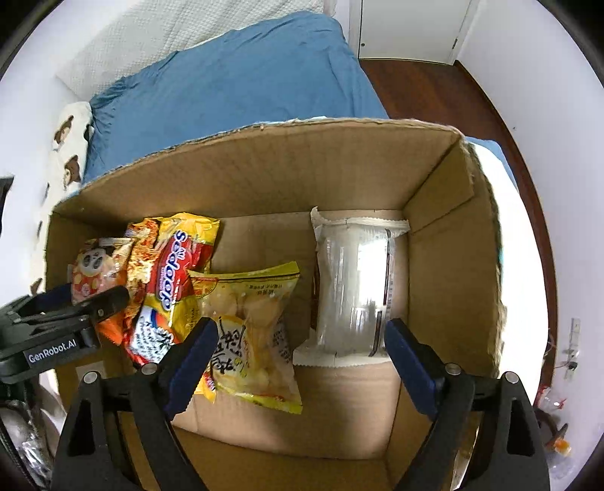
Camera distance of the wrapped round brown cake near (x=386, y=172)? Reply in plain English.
This photo doesn't show any wrapped round brown cake.
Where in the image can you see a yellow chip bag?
(x=253, y=332)
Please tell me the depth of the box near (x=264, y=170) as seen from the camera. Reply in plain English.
The box near (x=264, y=170) appears at a camera distance of 0.119 m.
